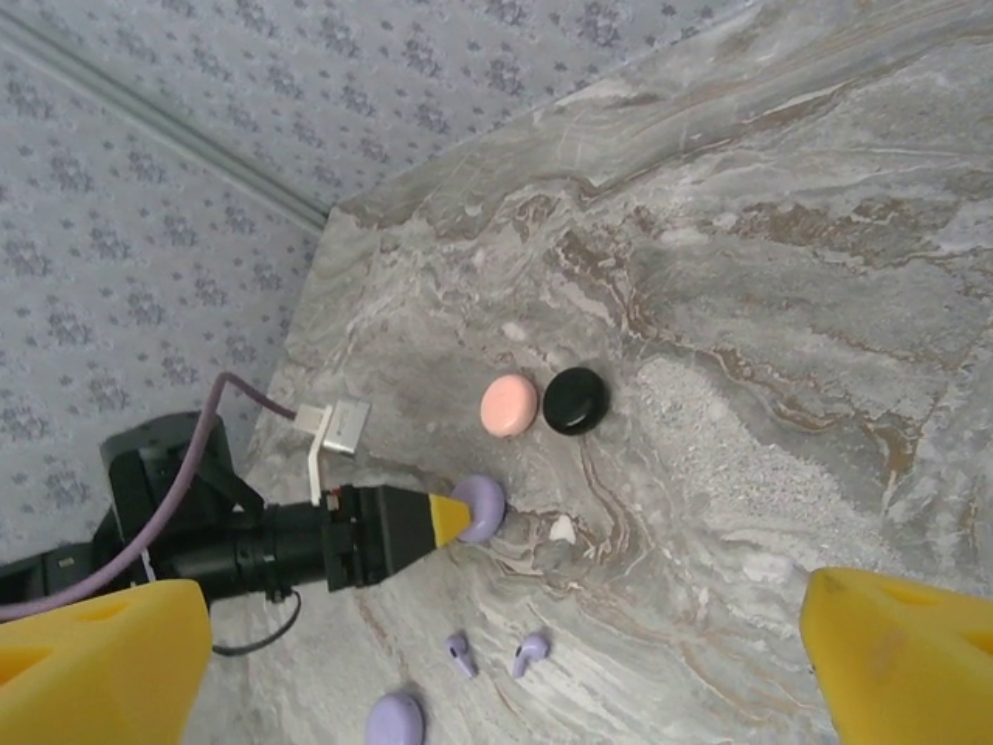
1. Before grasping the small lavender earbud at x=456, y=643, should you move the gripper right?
No.
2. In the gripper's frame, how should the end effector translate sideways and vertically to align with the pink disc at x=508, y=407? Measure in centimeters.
You'd move 0.7 centimeters right and 14.6 centimeters down.
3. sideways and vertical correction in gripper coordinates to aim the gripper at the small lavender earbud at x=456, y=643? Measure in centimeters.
Go 2.9 centimeters left and 27.5 centimeters down.
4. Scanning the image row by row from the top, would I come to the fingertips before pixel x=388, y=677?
Yes.
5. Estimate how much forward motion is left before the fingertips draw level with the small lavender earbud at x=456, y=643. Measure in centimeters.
About 22.9 centimeters along the axis.
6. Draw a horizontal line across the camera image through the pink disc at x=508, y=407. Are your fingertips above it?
No.
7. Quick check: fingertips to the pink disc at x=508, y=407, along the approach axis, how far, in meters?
I'd say 0.332 meters.
